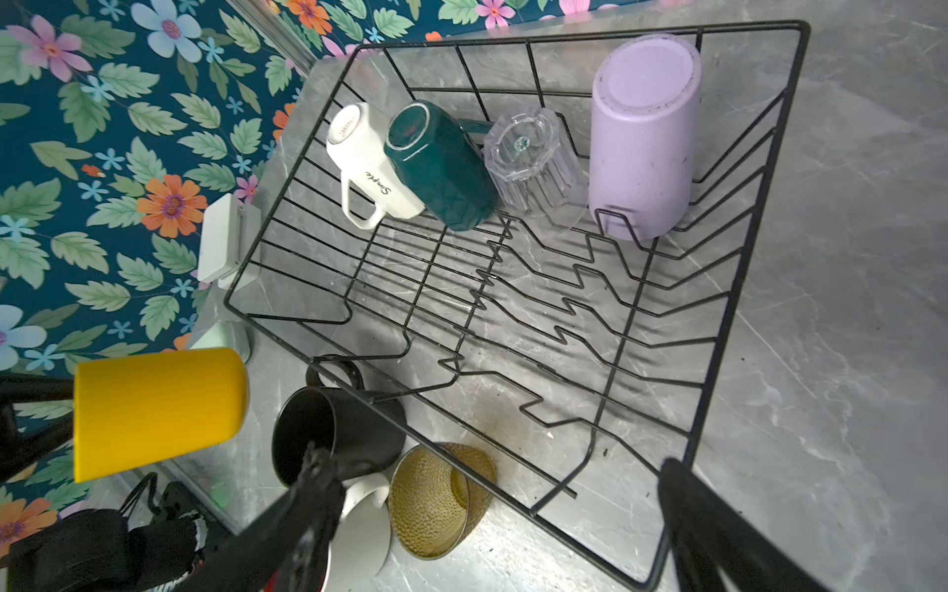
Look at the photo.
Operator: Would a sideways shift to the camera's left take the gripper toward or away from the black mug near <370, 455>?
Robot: Toward
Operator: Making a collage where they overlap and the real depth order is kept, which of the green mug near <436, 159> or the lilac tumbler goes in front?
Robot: The lilac tumbler
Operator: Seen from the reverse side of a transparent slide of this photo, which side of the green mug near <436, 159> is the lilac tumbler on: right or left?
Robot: Left
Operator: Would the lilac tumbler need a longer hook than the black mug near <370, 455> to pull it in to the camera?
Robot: No
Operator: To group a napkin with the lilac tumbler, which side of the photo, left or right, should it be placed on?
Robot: Right
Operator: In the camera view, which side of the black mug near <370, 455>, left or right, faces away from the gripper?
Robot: Left
